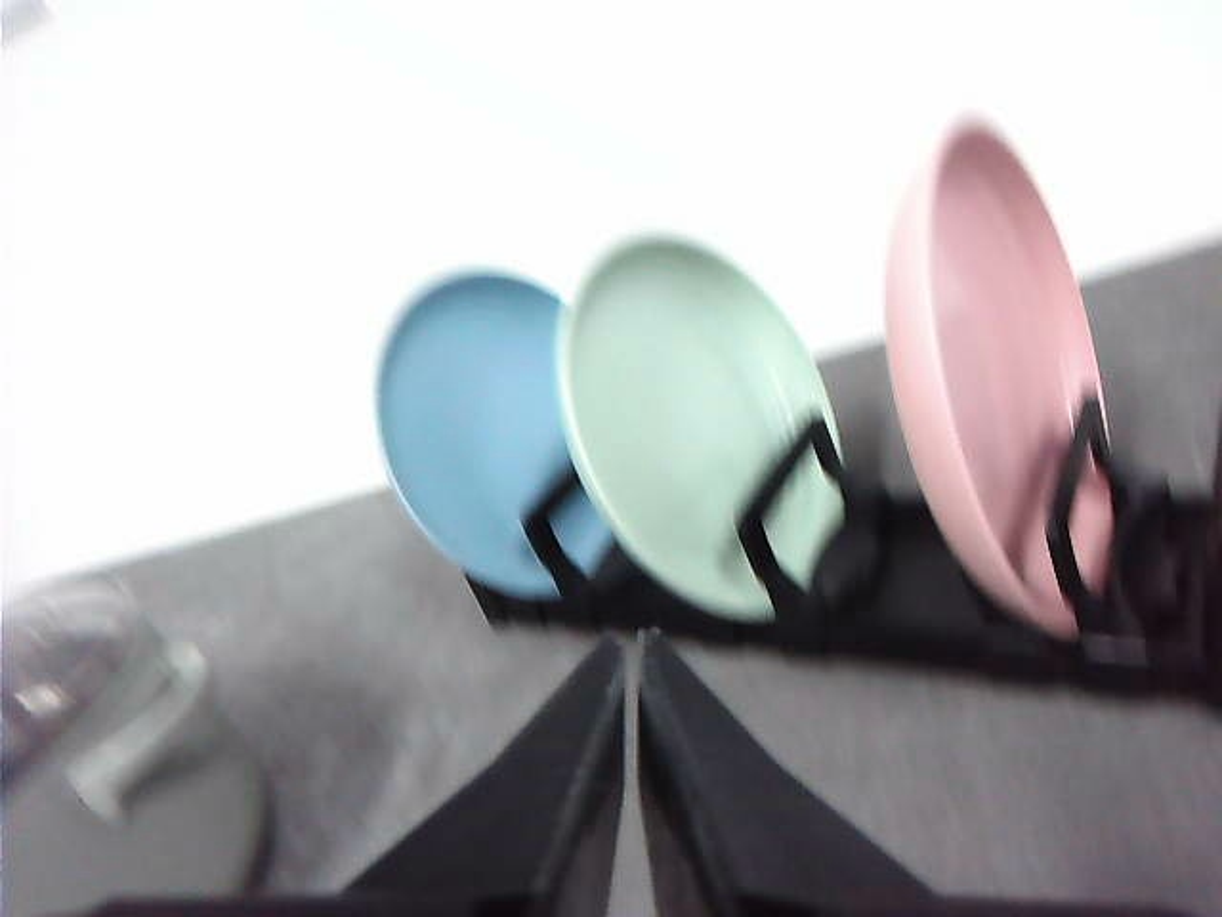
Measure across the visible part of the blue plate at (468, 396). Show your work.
True size ~ 18.6 cm
Edges: (473, 276), (473, 577)
Size in the image = 577 - 276 = 301 px
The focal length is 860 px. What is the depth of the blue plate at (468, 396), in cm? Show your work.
Depth = focal length * true size / size in the image = 860 * 18.6 / 301 = 53.1 cm
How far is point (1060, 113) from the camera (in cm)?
63.0
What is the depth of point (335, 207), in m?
0.744
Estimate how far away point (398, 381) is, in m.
0.485
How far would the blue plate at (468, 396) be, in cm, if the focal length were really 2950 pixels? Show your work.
Depth = focal length * true size / size in the image = 2950 * 18.6 / 301 = 182.3 cm
